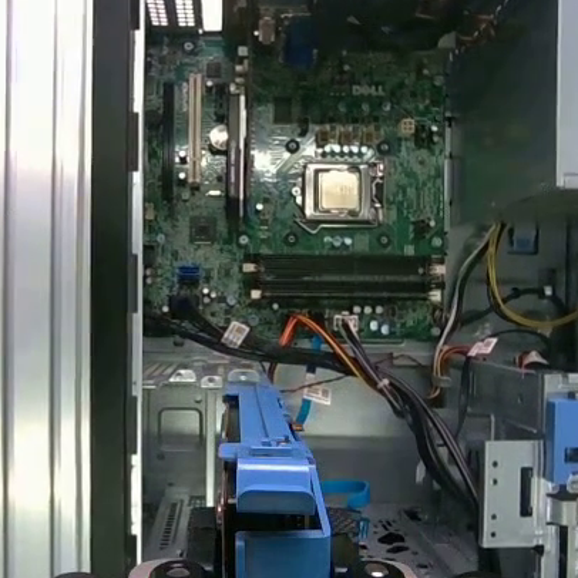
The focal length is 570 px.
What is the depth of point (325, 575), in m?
0.126
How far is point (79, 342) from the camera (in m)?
0.476
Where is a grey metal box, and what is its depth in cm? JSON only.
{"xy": [526, 81], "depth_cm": 35.2}
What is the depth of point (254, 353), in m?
0.398
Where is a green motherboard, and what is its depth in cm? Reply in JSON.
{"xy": [339, 209], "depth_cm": 45.5}
